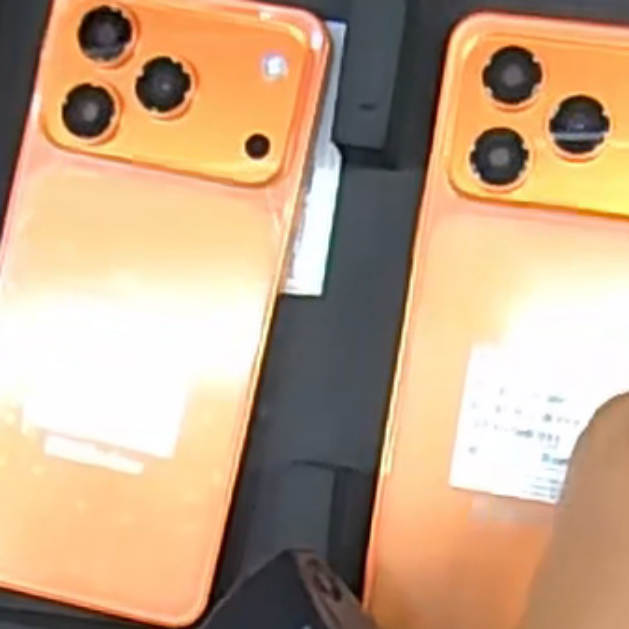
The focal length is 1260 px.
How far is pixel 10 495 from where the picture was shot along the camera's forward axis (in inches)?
13.17

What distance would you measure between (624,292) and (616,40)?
0.203 ft

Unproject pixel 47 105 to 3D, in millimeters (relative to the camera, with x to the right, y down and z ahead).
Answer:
(-70, -54, 343)

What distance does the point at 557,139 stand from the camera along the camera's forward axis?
31.7 centimetres

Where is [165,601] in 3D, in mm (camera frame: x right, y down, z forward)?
(-39, 74, 321)

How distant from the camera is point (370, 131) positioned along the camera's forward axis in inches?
12.45

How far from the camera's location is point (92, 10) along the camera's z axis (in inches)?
13.62

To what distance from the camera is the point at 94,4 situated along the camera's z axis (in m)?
0.35

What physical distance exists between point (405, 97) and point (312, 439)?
0.09m

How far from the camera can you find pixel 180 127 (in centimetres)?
33.9

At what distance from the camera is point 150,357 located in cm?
33.2

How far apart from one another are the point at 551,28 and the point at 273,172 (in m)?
0.08

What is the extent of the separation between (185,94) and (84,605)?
0.14 m

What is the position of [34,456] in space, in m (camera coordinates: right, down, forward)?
(-0.074, 0.038, 0.334)

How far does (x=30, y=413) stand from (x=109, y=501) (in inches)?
1.24

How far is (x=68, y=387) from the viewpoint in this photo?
1.099ft

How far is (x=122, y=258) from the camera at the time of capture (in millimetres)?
338

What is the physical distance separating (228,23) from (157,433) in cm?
10.7
